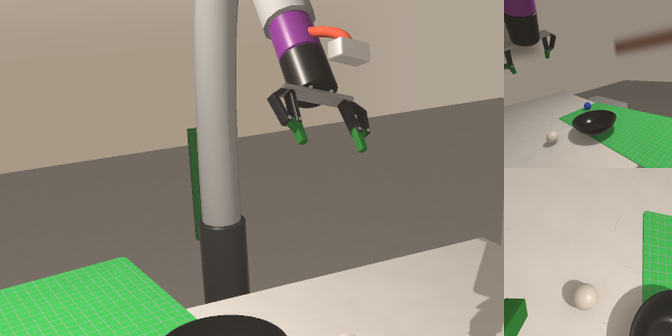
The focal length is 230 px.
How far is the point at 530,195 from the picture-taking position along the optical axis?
1.329 feet

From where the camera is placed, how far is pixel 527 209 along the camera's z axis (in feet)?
1.30

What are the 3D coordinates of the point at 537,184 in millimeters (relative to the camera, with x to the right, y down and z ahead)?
(-87, -119, 416)

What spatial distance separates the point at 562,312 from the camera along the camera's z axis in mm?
351

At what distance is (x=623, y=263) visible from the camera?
397 millimetres

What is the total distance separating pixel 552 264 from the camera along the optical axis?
373 mm

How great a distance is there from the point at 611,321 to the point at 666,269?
0.454 feet

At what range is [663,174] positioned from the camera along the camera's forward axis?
0.49 m

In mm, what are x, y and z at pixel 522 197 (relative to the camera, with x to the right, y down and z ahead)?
(-109, -92, 401)

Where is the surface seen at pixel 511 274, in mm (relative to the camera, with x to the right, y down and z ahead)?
(-112, 33, 356)

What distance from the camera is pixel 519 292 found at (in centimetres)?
34.9

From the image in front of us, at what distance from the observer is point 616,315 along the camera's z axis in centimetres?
36.5

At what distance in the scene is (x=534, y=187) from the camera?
41.2cm
